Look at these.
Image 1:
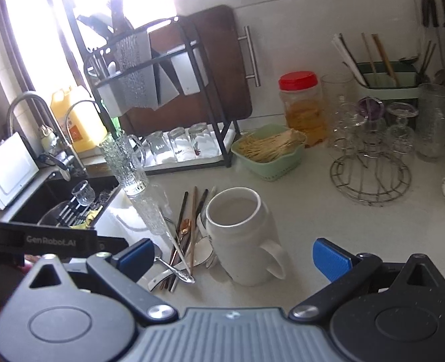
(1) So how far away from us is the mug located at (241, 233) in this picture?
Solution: 0.273 meters
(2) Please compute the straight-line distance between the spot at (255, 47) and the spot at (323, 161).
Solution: 0.324 meters
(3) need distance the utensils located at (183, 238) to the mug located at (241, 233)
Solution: 0.209 meters
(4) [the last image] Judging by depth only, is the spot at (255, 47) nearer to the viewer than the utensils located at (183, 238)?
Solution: No
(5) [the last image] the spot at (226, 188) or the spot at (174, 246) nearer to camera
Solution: The spot at (174, 246)
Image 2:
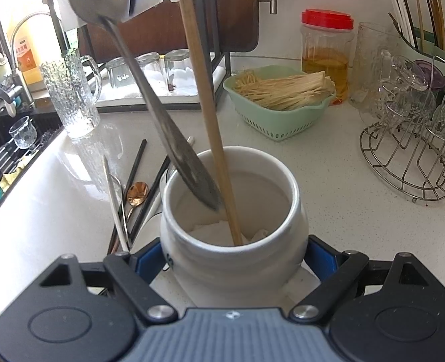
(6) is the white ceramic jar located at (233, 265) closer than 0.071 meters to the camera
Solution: No
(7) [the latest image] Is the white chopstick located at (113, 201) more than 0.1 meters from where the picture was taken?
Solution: Yes
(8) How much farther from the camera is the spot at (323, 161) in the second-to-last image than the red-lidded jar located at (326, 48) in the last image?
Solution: 0.167 meters
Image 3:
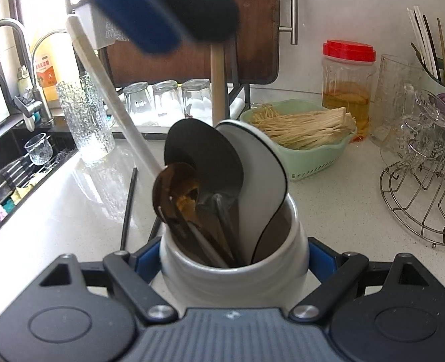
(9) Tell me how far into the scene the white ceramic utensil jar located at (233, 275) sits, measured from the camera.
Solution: 0.085 meters
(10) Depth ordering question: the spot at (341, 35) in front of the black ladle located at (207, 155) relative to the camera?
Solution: No
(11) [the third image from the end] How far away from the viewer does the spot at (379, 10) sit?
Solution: 0.391 meters
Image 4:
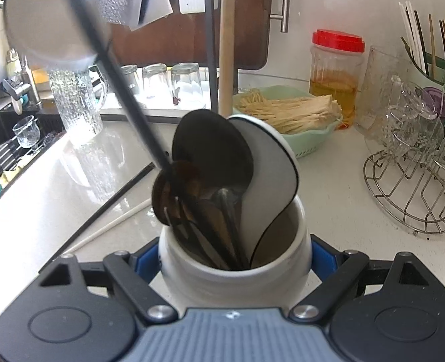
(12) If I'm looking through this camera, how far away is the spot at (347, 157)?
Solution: 0.343 meters
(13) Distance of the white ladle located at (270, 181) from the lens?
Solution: 0.097 meters
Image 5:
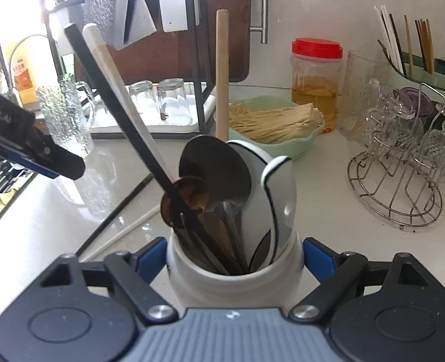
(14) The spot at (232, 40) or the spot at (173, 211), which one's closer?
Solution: The spot at (173, 211)
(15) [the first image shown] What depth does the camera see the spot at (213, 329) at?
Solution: 0.050 meters
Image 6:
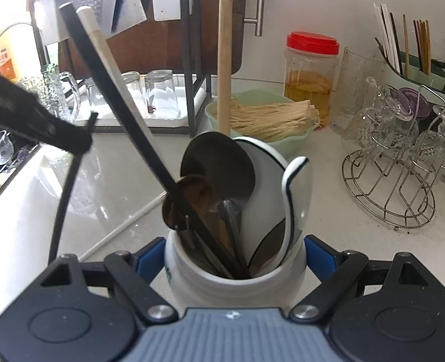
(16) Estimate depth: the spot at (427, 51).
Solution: 0.272 meters
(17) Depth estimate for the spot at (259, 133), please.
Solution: 0.324 meters
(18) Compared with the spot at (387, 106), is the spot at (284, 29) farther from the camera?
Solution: Yes
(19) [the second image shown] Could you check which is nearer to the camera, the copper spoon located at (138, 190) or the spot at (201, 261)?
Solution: The spot at (201, 261)
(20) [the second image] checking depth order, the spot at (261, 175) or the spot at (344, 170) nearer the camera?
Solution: The spot at (261, 175)
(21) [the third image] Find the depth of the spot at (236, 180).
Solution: 0.098 meters
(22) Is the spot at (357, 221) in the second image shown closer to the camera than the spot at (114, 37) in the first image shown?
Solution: Yes
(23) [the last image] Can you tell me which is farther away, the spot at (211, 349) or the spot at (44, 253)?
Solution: The spot at (44, 253)
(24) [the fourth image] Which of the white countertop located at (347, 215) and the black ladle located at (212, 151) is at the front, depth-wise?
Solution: The black ladle
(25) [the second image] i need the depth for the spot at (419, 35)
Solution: 0.281 meters
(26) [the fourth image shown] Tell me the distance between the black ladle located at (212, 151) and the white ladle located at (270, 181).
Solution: 0.026 meters
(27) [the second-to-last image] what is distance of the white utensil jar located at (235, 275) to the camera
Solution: 0.111 meters
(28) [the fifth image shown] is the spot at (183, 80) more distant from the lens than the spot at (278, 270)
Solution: Yes
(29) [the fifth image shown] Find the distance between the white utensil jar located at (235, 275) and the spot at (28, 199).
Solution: 0.427 meters
